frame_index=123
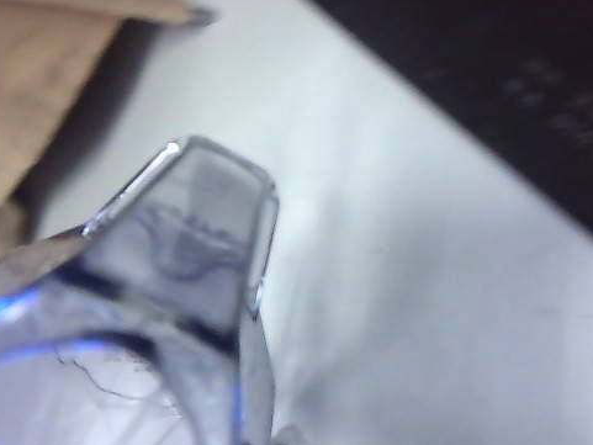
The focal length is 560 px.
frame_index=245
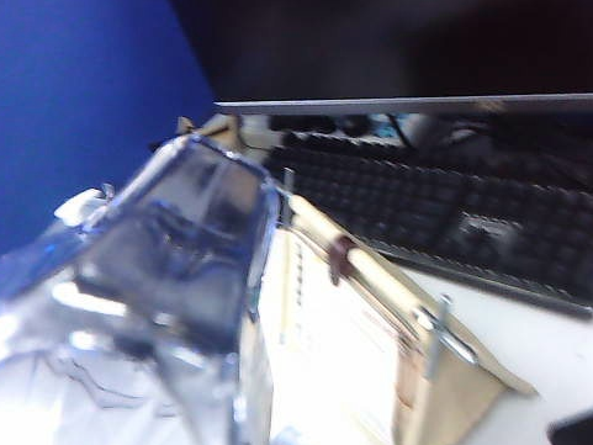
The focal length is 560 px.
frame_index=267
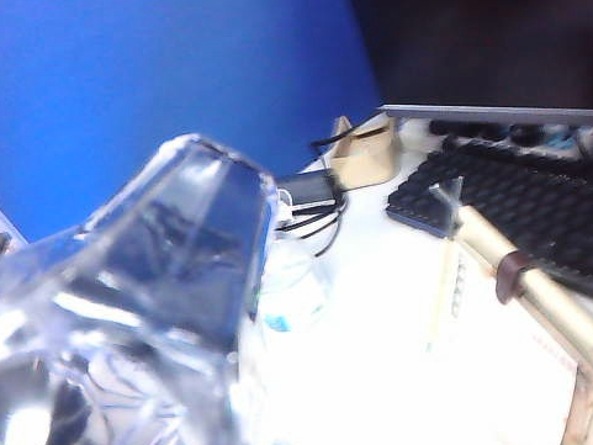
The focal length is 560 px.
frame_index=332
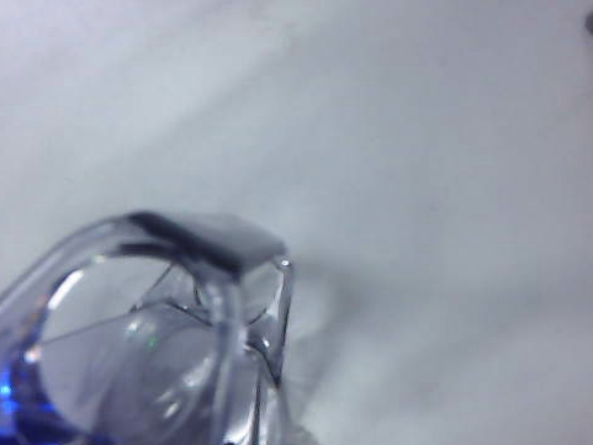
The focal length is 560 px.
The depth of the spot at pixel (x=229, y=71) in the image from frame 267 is thirty-one inches.
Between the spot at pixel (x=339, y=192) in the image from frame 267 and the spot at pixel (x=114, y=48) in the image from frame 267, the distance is thirteen inches.
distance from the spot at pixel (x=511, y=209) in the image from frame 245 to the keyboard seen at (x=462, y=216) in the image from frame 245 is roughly two inches
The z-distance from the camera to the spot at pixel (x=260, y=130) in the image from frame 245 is thirty-two inches.
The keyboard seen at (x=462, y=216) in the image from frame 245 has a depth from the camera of twenty-one inches.
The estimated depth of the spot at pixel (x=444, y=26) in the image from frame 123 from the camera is seven inches.
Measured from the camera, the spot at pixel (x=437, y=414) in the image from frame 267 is nineteen inches away.
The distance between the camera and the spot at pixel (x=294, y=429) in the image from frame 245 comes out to eighteen inches.
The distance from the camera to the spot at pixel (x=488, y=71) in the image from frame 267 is twenty inches.
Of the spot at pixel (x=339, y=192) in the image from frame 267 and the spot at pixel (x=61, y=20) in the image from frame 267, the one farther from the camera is the spot at pixel (x=339, y=192) in the image from frame 267.
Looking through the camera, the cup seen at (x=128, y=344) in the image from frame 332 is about six inches away.
